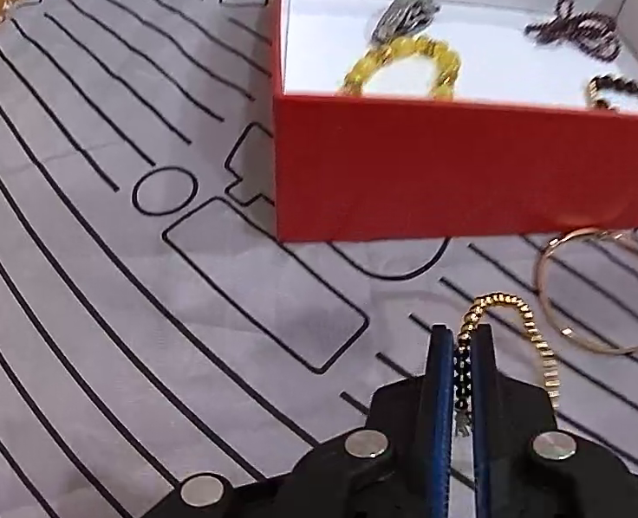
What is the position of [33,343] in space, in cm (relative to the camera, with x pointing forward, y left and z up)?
(16.3, 10.0, -3.0)

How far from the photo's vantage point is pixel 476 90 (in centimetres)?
24.3

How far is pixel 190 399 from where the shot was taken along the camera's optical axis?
15.9 cm

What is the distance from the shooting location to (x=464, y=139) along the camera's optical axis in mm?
149

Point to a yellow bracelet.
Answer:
(405, 68)

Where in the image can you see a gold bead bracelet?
(530, 333)

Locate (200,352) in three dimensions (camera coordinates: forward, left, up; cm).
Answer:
(16.7, 3.9, -3.0)

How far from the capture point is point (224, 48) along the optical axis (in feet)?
0.83

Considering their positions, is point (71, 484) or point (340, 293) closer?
point (71, 484)

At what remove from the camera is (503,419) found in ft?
0.27

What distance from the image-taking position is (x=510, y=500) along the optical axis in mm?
68

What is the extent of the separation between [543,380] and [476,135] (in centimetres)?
8.5

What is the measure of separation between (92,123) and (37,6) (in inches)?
5.27

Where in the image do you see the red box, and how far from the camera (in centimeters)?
(530, 177), 16.6 centimeters

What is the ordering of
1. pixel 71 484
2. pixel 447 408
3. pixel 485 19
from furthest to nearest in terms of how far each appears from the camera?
pixel 485 19, pixel 71 484, pixel 447 408

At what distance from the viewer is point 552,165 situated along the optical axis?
0.16 metres

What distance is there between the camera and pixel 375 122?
143 mm

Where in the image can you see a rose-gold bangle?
(604, 294)

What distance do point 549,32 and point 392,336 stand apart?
21.7 centimetres

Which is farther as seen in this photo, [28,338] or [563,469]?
[28,338]

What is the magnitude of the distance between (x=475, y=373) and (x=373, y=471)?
33 mm
